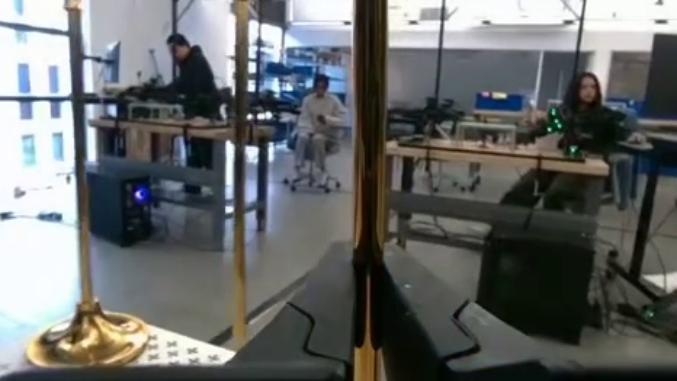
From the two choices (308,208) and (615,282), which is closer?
(615,282)

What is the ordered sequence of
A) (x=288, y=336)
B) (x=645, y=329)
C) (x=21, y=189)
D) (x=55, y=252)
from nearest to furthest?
(x=288, y=336) < (x=645, y=329) < (x=55, y=252) < (x=21, y=189)

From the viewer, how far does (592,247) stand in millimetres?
2231

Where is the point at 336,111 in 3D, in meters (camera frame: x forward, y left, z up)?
(5.352, 0.028, 0.900)

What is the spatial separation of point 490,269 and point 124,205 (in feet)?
7.900

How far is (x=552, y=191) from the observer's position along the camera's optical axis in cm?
269.8

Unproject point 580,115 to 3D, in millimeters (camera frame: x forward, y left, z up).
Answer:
(2805, -1430, 443)

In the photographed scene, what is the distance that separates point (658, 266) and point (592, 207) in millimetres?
868

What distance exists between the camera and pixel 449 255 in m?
3.380

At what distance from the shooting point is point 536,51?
16.256 feet

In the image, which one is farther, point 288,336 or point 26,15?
point 26,15

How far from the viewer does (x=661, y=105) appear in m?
2.559

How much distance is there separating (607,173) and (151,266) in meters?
2.665

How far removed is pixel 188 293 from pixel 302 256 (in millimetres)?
900

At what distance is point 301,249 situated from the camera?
342.0 centimetres

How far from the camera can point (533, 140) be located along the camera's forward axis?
3.013 meters

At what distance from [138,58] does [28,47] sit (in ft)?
4.606

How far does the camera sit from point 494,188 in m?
3.232

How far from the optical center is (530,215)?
2478 millimetres

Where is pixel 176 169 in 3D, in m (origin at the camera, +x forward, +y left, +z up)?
(3.364, 1.167, 0.153)

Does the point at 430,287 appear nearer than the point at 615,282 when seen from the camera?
Yes

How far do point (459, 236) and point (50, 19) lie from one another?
193.35 inches

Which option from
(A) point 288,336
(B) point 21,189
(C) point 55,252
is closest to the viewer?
(A) point 288,336
